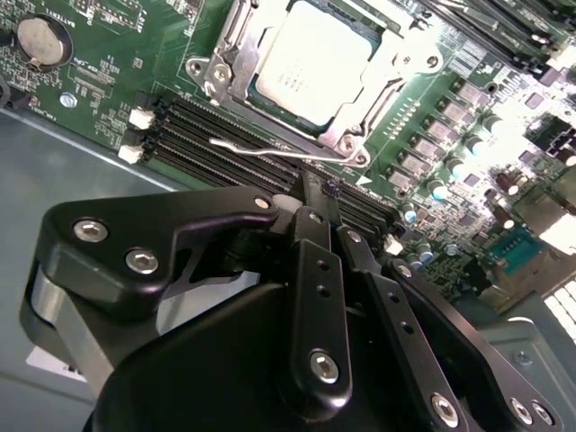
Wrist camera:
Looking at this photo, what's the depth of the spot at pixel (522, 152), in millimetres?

182 millimetres

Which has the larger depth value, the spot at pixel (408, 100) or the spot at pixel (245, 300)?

The spot at pixel (408, 100)

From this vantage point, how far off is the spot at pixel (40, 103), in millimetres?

182 millimetres

